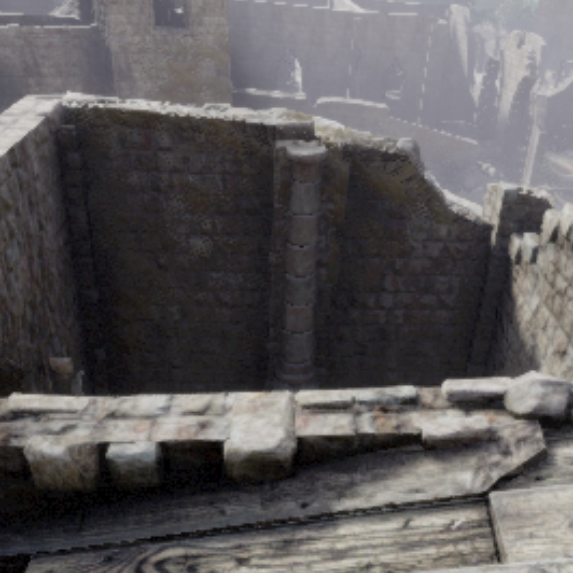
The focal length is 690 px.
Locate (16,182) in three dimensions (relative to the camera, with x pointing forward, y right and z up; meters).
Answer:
(11.66, -4.00, 1.51)

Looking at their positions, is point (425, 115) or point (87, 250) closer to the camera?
point (87, 250)

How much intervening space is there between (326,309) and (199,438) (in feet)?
33.3

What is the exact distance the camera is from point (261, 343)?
16.1 m

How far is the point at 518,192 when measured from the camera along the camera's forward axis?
14.3 metres

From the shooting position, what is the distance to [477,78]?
6943cm

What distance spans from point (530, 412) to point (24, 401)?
4035 millimetres

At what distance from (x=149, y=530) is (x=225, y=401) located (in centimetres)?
116

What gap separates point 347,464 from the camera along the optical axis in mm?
5435

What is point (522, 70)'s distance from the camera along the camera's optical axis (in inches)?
1781

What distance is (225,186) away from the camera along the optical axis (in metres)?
14.6

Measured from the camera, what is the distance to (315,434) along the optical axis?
17.7ft

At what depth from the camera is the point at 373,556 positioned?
4763 mm

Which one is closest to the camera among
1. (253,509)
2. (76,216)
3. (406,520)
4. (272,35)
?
(406,520)

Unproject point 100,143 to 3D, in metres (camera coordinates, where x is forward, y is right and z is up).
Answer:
(14.08, -3.34, 2.58)

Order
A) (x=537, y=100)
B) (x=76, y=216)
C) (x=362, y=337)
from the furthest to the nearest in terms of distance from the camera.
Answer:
(x=537, y=100), (x=362, y=337), (x=76, y=216)

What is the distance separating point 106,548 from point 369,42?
4920 cm

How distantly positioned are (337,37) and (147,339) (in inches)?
1547

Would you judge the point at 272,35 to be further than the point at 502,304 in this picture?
Yes

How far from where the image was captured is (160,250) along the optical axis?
15123mm

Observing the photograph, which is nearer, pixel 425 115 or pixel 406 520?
pixel 406 520

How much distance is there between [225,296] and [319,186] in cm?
332

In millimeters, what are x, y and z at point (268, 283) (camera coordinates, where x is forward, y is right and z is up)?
(15432, -311, 17)
